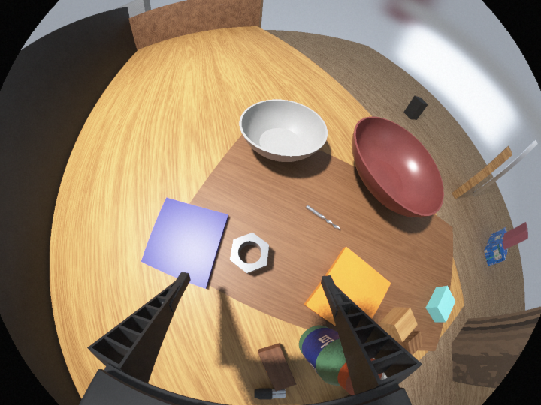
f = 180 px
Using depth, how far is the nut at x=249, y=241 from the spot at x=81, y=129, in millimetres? approximately 594 mm
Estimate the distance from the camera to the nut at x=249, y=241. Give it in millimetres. approximately 195 mm
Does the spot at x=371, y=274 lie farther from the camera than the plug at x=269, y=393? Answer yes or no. yes
